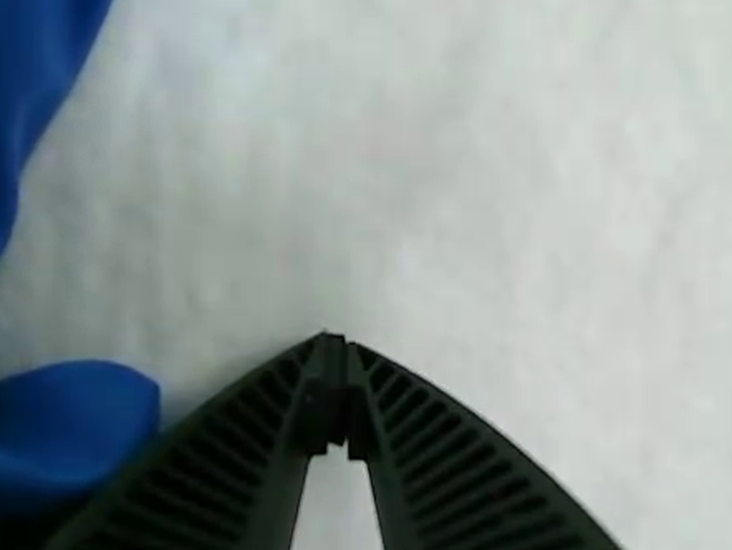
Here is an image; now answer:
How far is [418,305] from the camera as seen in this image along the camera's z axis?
13.2cm

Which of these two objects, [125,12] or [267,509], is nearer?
[267,509]

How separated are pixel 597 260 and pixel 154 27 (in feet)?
0.282

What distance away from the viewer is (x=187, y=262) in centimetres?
13.4

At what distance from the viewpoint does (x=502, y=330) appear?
13.1cm

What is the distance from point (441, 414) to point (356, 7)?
0.225 feet

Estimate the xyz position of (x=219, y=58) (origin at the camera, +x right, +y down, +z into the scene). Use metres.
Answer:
(-0.025, -0.037, 0.128)

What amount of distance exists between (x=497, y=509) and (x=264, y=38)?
0.084 m

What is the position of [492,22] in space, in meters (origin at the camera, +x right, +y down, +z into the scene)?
(0.021, -0.042, 0.123)

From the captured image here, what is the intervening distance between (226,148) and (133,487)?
2.40 inches

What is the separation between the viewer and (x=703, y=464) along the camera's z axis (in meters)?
0.131

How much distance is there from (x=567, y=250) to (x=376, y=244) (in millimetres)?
33

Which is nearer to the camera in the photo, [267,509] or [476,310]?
[267,509]

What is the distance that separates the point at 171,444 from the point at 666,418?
0.084m

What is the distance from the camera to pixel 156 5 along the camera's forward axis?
128 mm

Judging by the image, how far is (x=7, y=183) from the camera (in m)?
0.118

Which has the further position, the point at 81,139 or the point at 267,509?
the point at 81,139

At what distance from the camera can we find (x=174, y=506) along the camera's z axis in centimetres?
9.1

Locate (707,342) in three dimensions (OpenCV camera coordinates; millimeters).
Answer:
(59, 12, 128)

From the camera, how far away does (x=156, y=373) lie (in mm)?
138

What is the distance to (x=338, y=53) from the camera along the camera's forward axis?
12.6cm
